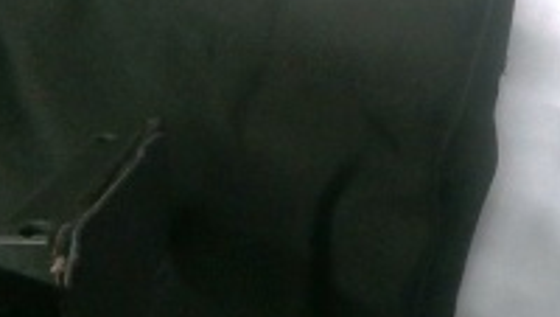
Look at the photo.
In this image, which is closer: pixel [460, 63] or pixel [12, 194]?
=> pixel [460, 63]
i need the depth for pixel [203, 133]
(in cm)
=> 11.8 centimeters
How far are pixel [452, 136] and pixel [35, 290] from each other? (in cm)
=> 6.5 centimeters
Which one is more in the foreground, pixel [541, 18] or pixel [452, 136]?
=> pixel [452, 136]
